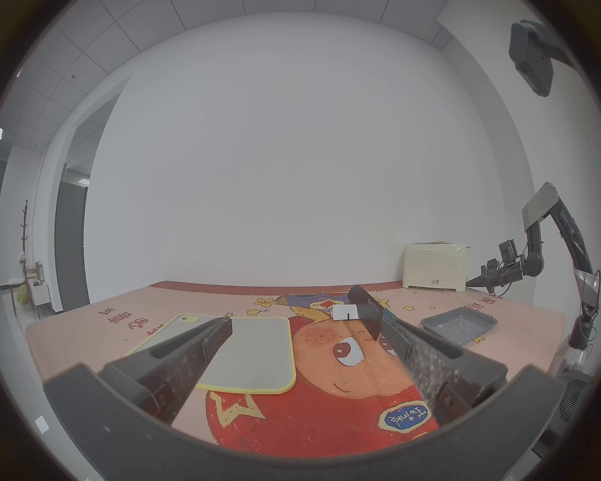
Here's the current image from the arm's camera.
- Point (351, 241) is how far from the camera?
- Roughly 60.8 centimeters from the viewpoint.
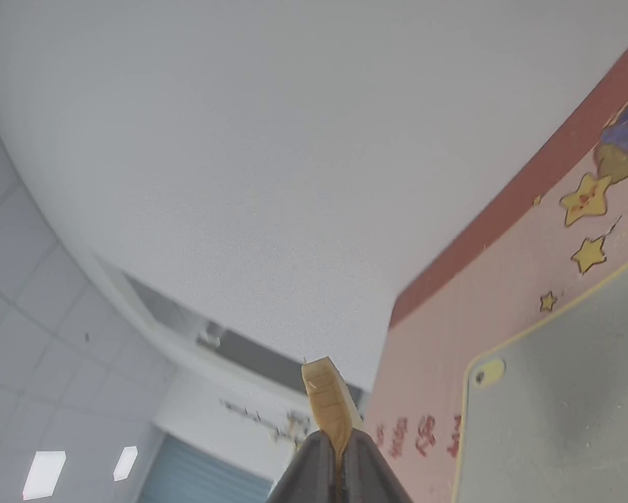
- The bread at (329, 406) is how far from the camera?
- Roughly 8.1 centimeters from the viewpoint.
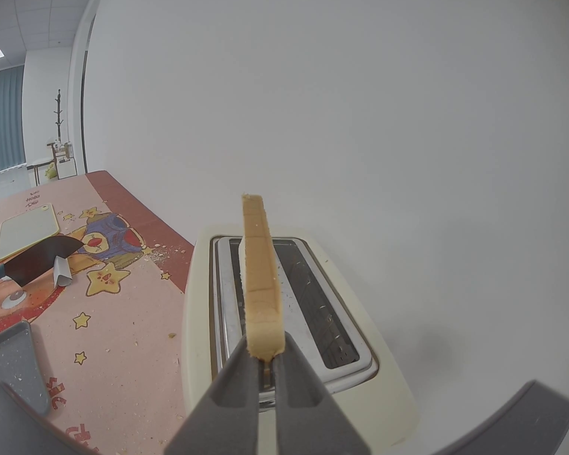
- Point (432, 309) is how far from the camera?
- Roughly 17.6 centimeters from the viewpoint.
